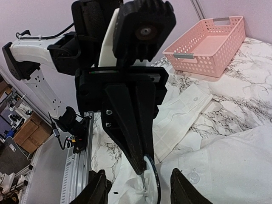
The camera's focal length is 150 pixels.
Question: How far are the gripper fingertips from the brooch at (155, 180)?
Answer: 1.3 centimeters

Question: Report fingertip-to-shirt cuff at (187, 108) range.
Answer: 28.4 centimeters

